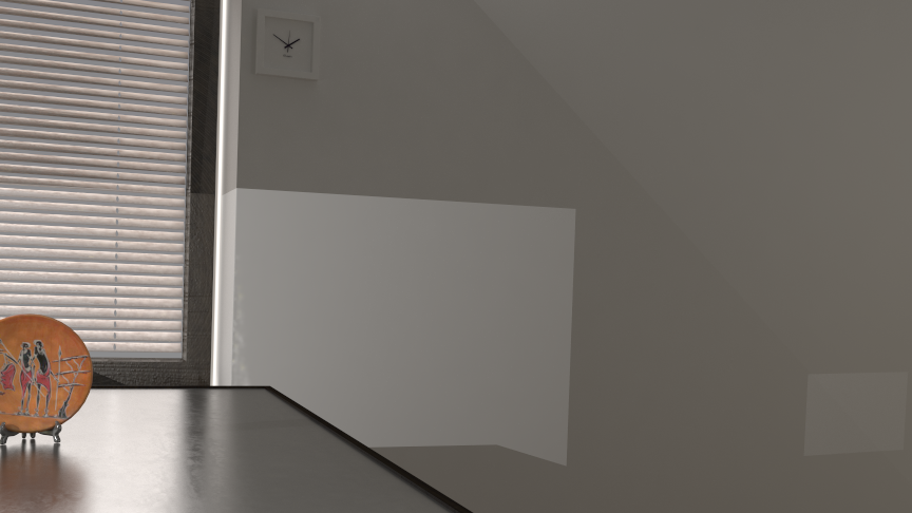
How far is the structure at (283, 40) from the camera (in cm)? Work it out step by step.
Opposite edges: (285, 12), (285, 77)
Physical size ≈ 18.4 cm
Size in pixels = 77 − 12 = 65 px
Focal length ≈ 940 px
Depth = focal length × physical size / size in pixels = 940 × 18.4 / 65 = 266.1 cm
